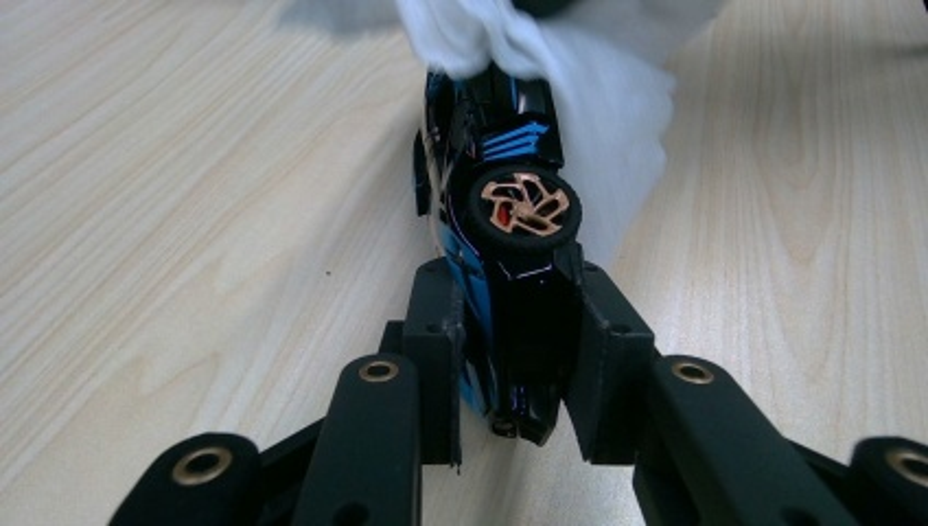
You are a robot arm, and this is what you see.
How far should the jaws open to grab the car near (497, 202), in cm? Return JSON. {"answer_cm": 2.4}
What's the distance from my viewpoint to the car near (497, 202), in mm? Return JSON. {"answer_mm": 80}
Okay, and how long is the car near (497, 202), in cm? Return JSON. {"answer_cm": 6.8}
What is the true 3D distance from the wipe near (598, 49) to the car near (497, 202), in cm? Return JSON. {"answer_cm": 4.5}
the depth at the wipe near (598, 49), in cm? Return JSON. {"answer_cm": 9.9}
